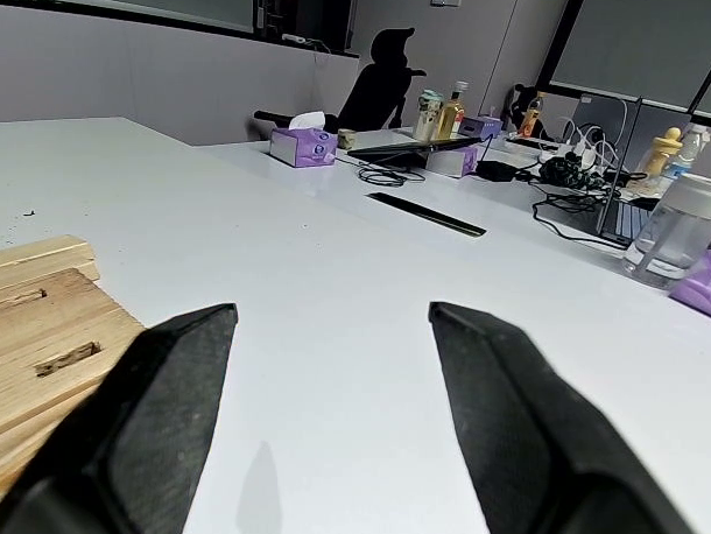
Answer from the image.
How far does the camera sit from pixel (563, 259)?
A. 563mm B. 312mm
A
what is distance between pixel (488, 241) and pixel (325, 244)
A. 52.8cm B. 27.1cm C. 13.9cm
B
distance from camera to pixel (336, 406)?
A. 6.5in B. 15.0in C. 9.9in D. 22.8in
C
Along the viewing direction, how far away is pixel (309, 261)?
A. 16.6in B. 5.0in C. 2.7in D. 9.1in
A
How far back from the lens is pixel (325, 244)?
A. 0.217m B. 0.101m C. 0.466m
C
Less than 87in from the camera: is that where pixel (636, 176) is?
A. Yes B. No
A
